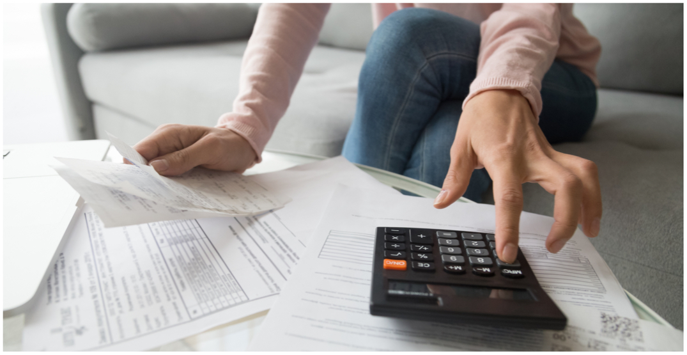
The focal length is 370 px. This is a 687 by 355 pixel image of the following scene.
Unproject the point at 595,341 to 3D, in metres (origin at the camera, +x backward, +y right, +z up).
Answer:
(-0.22, 0.15, -0.09)

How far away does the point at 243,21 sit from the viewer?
1474mm

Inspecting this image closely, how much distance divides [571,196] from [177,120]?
3.17 ft

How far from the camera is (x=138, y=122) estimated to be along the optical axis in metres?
1.16

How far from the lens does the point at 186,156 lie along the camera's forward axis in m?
0.38

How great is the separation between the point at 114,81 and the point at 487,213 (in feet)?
3.88

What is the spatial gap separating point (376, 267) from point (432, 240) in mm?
58

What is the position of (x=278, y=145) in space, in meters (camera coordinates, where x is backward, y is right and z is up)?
(-0.80, -0.14, 0.07)

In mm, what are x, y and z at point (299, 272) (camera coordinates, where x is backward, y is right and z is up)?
(-267, -32, -68)

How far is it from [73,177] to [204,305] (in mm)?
147

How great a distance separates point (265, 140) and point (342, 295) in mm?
296

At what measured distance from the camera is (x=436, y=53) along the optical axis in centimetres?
52

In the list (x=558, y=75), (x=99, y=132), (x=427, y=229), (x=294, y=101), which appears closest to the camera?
(x=427, y=229)

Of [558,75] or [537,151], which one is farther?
[558,75]

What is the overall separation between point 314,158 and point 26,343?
393 millimetres

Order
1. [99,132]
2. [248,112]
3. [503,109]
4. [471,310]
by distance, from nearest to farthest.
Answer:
[471,310] → [503,109] → [248,112] → [99,132]

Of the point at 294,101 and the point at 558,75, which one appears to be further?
the point at 294,101

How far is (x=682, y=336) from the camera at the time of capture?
0.73ft

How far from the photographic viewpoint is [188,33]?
1338mm

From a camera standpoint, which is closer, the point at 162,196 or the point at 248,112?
the point at 162,196

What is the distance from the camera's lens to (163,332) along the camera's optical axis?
219 mm

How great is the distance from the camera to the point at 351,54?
1.34 m

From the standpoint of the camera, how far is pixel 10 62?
6.81ft
